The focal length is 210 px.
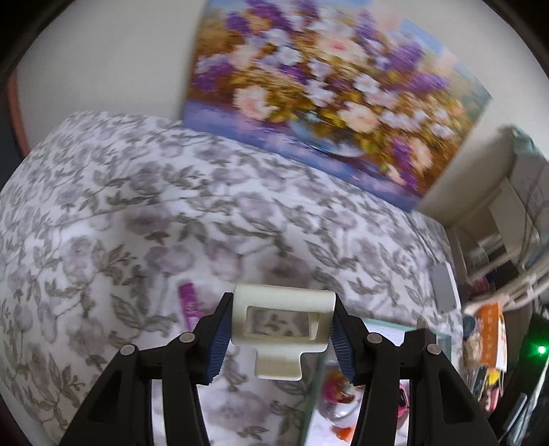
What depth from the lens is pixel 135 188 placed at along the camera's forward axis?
0.29 m

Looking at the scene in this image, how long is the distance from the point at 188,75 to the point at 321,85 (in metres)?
0.30

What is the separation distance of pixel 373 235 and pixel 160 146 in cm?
46.2

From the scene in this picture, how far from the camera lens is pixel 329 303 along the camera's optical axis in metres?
0.10

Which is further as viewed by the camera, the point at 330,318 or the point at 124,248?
the point at 124,248

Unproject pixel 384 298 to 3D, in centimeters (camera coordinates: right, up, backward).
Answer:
(18.3, -9.7, -32.0)

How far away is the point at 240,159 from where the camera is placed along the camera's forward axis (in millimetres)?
382

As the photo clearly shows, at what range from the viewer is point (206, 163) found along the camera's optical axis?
35.6 cm

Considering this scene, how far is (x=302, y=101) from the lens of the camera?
33.1 cm

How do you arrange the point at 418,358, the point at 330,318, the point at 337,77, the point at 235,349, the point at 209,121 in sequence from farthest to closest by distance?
the point at 209,121
the point at 337,77
the point at 235,349
the point at 330,318
the point at 418,358

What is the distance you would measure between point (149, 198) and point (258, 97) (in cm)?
27.2

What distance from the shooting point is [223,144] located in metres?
0.39

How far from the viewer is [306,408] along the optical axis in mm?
205

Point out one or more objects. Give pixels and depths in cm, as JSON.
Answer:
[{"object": "cream plastic clip", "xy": [282, 328], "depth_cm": 25.4}, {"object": "bed", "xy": [103, 212], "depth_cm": 24.9}]

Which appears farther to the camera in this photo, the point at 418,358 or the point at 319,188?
the point at 319,188

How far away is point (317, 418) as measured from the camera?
19.7cm

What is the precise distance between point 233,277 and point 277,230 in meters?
0.10

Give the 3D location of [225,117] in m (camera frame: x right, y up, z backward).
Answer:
(-0.108, 0.258, -0.373)
